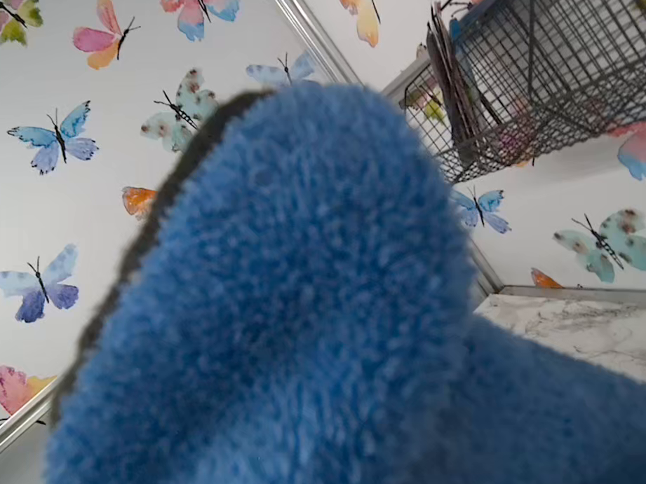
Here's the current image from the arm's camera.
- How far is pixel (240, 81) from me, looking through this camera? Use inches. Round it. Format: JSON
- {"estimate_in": 34}
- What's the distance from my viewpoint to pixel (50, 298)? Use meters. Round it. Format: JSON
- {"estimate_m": 0.74}
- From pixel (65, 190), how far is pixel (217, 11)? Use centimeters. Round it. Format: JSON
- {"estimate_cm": 40}
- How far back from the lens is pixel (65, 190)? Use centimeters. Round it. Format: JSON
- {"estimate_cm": 76}
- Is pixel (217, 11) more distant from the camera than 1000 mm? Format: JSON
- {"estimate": false}
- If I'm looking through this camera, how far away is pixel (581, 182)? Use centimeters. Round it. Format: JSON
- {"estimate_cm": 66}
